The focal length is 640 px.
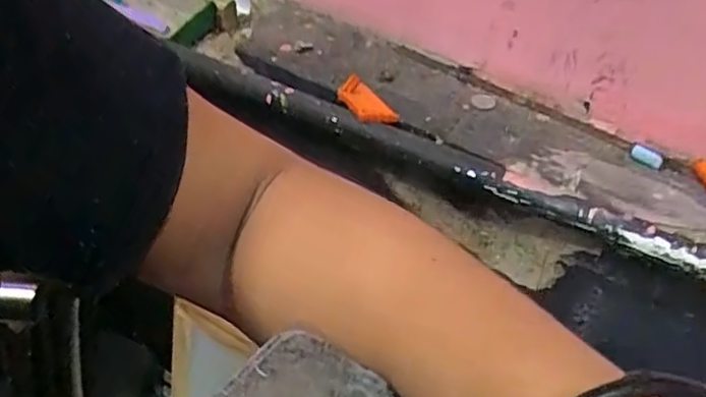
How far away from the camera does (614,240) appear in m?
0.459

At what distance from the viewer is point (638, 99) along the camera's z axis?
1.832 feet

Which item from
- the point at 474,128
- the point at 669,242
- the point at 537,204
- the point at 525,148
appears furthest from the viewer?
the point at 474,128

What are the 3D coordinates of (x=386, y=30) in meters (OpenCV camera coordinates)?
(0.038, -0.191, 0.724)

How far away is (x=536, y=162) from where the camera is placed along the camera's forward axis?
52.9 centimetres

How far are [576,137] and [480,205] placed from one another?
10.6 cm

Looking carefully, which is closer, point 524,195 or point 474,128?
point 524,195

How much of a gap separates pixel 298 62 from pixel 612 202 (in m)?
0.337

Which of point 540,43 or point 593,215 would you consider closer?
point 593,215

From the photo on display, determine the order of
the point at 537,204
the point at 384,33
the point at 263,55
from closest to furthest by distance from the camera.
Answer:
1. the point at 537,204
2. the point at 263,55
3. the point at 384,33

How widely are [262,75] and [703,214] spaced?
1.318ft

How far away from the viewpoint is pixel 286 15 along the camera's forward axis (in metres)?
0.757

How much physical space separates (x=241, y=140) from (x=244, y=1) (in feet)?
1.675

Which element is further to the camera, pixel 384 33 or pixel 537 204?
pixel 384 33

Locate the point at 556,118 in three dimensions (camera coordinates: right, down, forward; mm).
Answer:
(182, -71, 568)

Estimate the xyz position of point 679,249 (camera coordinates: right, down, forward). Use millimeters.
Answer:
(220, 35, 430)

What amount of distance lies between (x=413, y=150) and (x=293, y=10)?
30.3cm

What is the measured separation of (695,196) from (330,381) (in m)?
0.391

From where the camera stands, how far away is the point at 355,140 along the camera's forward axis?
0.580 m

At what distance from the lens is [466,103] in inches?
22.94

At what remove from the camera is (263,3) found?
2.570 ft

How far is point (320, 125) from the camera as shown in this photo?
59.8cm

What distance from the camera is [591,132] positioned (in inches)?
21.73
